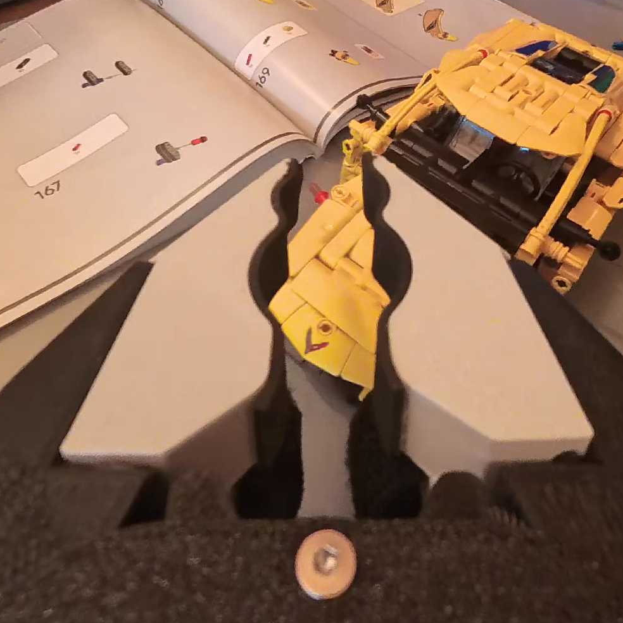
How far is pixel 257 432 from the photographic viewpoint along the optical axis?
0.076 meters

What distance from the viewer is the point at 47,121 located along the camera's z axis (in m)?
0.257

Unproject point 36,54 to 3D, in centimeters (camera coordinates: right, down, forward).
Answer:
(-15.9, -15.1, 27.9)

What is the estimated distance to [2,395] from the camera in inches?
3.01

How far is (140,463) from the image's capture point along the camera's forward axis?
69 millimetres

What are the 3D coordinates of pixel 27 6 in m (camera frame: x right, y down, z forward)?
(-0.196, -0.213, 0.327)

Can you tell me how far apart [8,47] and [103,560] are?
1.079ft

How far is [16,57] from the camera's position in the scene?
27.9 centimetres

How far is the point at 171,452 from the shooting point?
0.227 feet

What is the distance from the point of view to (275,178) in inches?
4.60

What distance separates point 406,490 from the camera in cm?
18.9

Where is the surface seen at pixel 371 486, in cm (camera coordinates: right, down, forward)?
(2.2, 5.6, 19.0)

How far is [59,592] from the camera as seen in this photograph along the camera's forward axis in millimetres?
55
